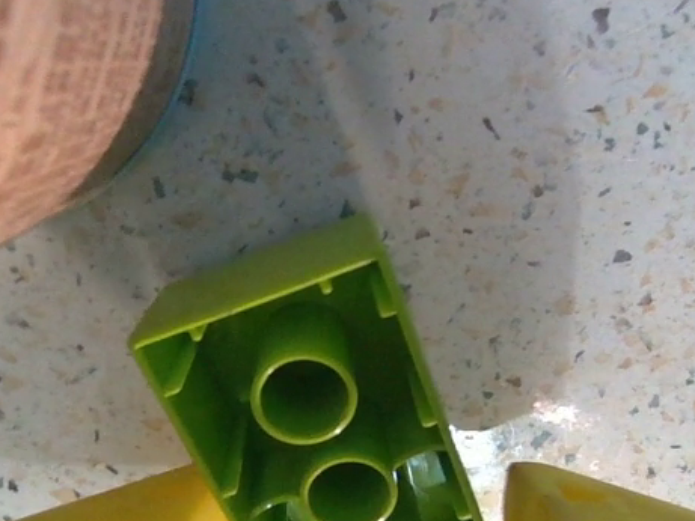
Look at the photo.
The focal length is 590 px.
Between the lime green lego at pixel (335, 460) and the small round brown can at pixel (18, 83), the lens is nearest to the small round brown can.
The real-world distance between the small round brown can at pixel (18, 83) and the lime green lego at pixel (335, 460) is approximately 2.2 inches.
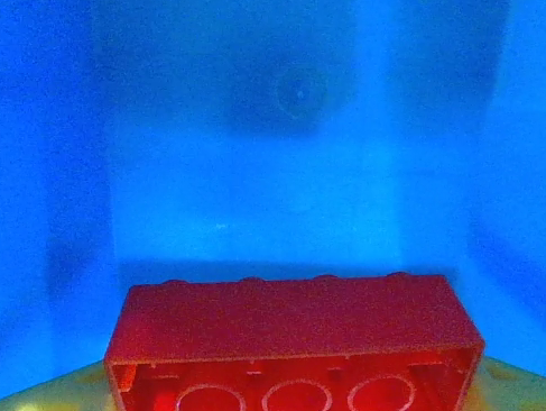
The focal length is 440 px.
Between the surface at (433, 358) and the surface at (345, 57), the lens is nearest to the surface at (433, 358).
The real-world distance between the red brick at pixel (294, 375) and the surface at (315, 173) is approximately 3.2 inches.
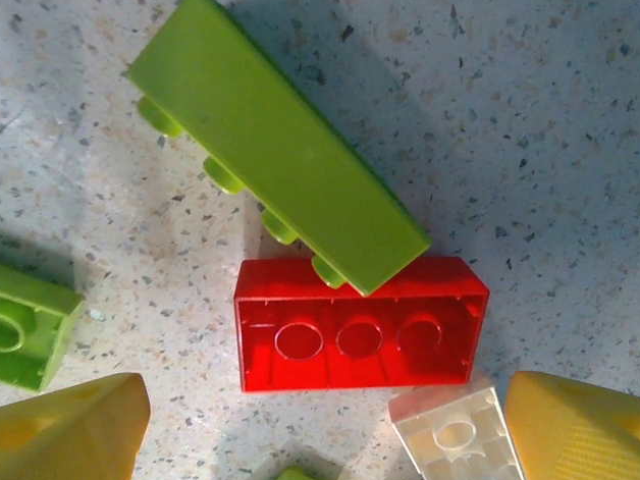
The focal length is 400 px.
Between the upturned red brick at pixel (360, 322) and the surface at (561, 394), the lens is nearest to the surface at (561, 394).
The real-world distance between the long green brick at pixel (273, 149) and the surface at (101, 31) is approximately 2.1 inches.
